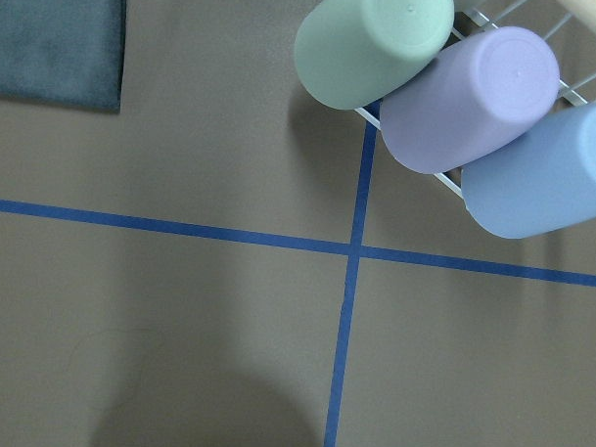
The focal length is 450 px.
Prompt: Looking at this photo, is pixel (414, 39) or pixel (379, 388) farther from where the picture was taken?
(A) pixel (379, 388)
(B) pixel (414, 39)
Response: (A)

Prompt: Camera distance of pixel (223, 260)?
(A) 38.8 cm
(B) 17.6 cm
Response: (A)

Prompt: camera to pixel (64, 101) distance pls
(A) 53.2 cm
(B) 37.7 cm
Response: (B)

Prompt: Where along the depth axis is pixel (231, 246), counting from the camera?
(A) 19.0 cm
(B) 38.8 cm
Response: (B)

Prompt: Find the distance between pixel (152, 4) and the camera.
(A) 71.4 cm
(B) 132.6 cm
(C) 38.4 cm
(D) 246.4 cm
Response: (C)

